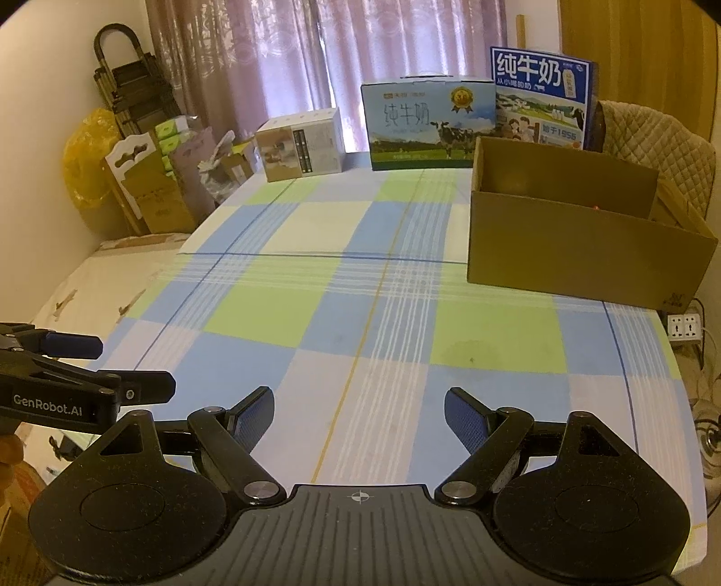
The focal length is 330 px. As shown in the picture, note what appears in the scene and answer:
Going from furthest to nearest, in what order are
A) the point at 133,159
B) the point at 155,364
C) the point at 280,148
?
the point at 133,159 → the point at 280,148 → the point at 155,364

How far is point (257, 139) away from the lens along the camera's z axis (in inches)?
26.11

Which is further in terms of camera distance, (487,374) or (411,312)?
(411,312)

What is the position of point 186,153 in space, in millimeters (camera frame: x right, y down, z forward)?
(-706, -649, 1142)

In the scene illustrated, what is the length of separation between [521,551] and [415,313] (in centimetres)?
35.5

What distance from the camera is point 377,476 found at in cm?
25.8

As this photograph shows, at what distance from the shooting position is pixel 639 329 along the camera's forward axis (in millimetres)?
310

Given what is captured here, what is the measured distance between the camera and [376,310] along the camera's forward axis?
1.320ft

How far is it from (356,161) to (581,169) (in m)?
0.518

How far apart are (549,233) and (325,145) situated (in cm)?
52.9

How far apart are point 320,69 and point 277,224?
1231 millimetres

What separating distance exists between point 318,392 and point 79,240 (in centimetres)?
175.4

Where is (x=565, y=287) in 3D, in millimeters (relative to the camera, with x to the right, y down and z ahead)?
(253, -30, 361)

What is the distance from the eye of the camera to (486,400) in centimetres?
29.4

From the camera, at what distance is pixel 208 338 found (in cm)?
40.5

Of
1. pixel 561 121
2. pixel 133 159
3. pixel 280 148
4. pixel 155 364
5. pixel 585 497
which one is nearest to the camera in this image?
pixel 585 497

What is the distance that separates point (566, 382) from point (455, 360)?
0.120 meters

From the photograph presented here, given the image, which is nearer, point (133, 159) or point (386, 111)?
point (386, 111)

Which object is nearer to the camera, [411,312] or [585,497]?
[585,497]

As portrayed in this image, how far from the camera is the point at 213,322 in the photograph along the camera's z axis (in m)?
0.426

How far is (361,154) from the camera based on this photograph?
2.614 feet

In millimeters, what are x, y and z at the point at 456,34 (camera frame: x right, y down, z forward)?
(420, -1210, 1059)

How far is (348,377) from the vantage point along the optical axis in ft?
1.102
